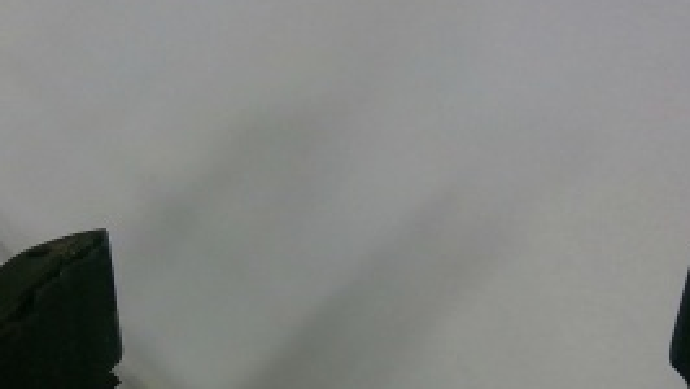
[request] Estimate how far from the lens the spot at pixel <639, 265> is. Answer in centimetres. No need to be exact. Digits only.
[reply] 23
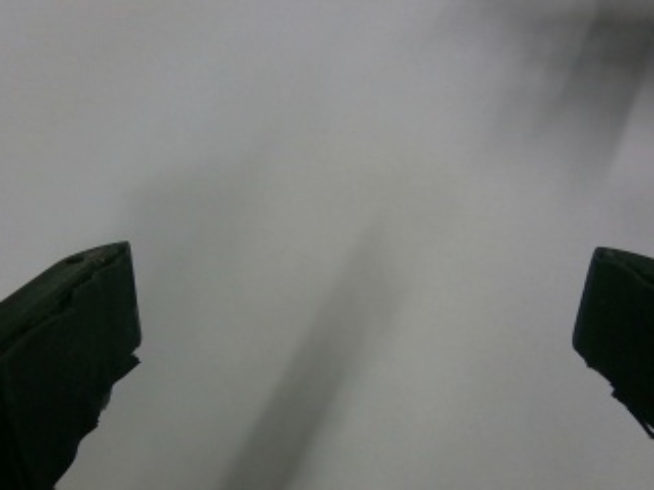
[request] Estimate how far from the lens the spot at pixel <203, 158> is. Answer in centimetres. No need to be exact. Digits only.
[reply] 22
